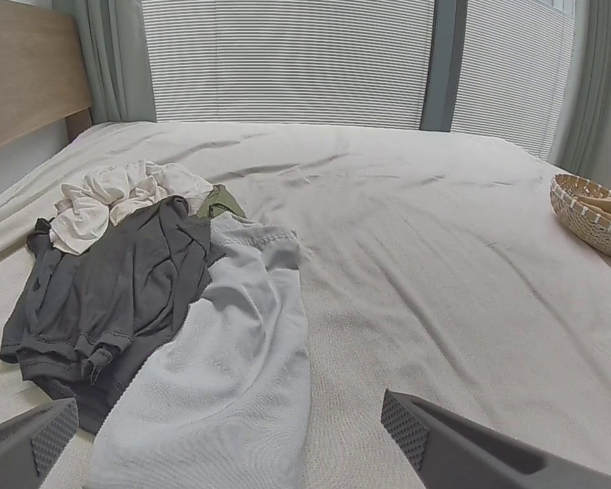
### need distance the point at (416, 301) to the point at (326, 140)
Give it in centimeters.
76.8 centimetres

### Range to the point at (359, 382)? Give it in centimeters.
29.5 centimetres

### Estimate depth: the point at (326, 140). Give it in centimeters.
105.5 centimetres

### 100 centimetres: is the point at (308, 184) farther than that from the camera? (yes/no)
no

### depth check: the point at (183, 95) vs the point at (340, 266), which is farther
the point at (183, 95)

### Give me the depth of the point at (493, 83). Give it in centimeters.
147.2 centimetres

